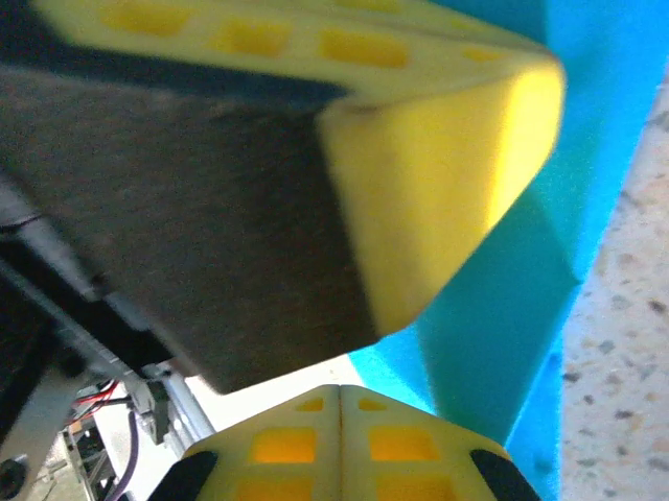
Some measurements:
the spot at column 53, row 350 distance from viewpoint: 6.6 cm
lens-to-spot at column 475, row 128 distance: 4.4 cm
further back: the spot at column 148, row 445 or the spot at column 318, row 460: the spot at column 148, row 445
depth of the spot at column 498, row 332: 8.1 cm
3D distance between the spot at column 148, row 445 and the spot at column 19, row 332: 40.2 cm
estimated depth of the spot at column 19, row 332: 6.0 cm
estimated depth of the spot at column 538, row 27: 6.0 cm
